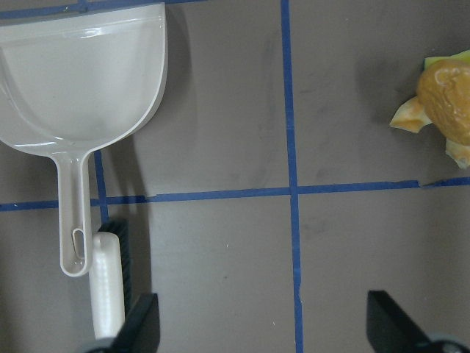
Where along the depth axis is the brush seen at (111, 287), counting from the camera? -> Around 38.5cm.
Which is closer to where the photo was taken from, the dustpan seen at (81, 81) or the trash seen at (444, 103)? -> The trash is closer.
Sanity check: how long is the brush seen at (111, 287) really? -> Estimated 13.3cm.
